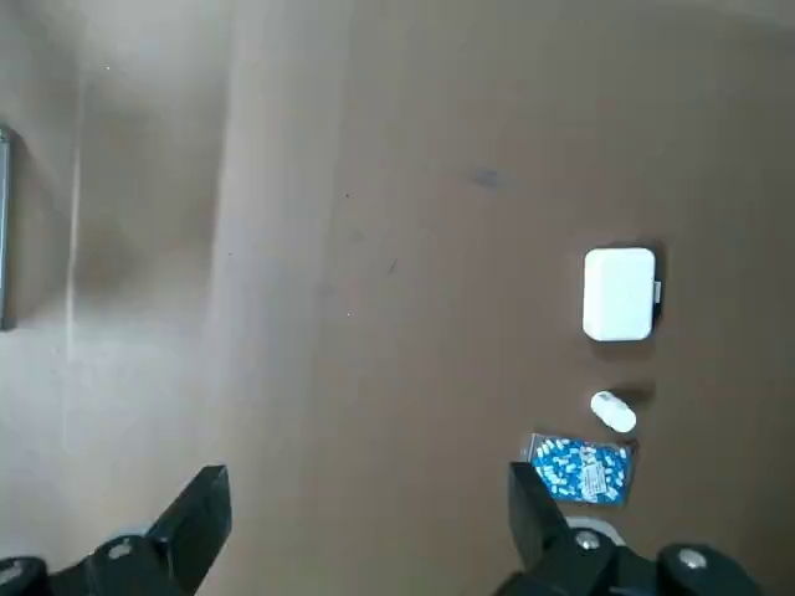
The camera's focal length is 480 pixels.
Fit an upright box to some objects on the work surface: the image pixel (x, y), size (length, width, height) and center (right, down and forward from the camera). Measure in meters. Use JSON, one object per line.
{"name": "white plastic box", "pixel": [621, 291], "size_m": [0.105, 0.078, 0.037], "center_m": [0.260, -0.005, 0.569]}
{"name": "small white bottle", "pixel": [611, 410], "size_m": [0.033, 0.031, 0.056], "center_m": [0.260, 0.136, 0.581]}

